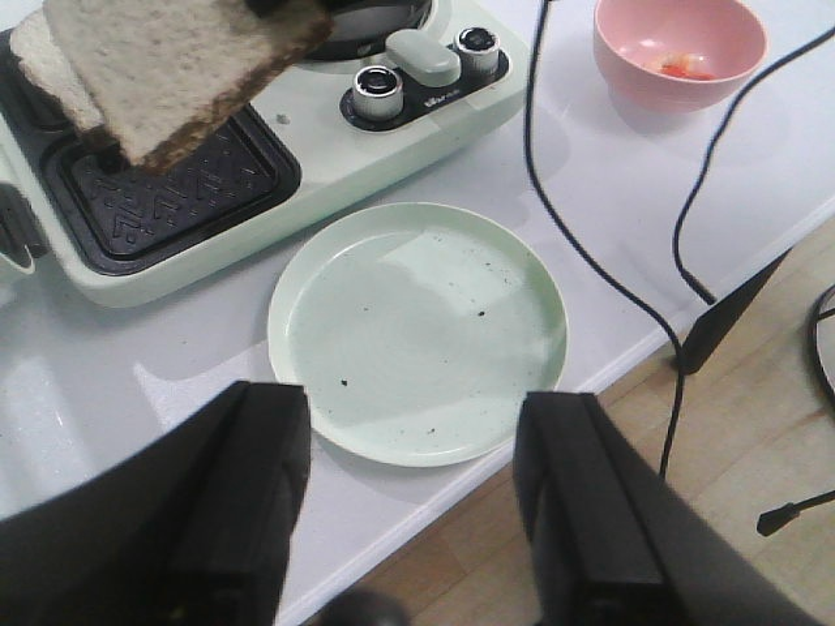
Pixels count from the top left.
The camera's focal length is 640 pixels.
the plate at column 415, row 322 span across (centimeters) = 18.3
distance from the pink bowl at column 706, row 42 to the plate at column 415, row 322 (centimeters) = 36.0
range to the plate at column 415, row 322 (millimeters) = 411
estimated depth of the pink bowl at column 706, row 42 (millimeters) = 543
